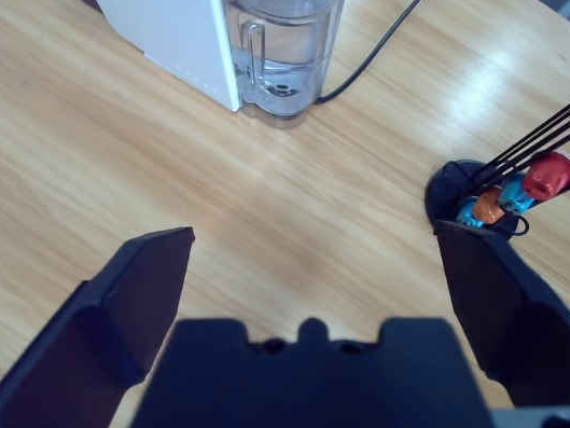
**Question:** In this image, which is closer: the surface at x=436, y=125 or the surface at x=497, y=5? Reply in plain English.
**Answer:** Of the surface at x=436, y=125 and the surface at x=497, y=5, the camera is closer to the surface at x=436, y=125.

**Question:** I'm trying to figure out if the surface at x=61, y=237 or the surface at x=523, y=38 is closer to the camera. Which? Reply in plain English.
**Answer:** Between the surface at x=61, y=237 and the surface at x=523, y=38, the one that comes first in depth is the surface at x=61, y=237.

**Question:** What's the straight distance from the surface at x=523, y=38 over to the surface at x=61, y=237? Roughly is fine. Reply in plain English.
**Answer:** The estimated distance from the surface at x=61, y=237 to the surface at x=523, y=38 is 62cm.

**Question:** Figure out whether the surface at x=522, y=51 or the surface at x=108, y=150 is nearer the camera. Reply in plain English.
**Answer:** The nearer to the camera, of the surface at x=108, y=150 and the surface at x=522, y=51, is the surface at x=108, y=150.

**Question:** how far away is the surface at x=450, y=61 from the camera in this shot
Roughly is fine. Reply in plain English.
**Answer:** As far as I can tell, the surface at x=450, y=61 is 42cm from the camera.

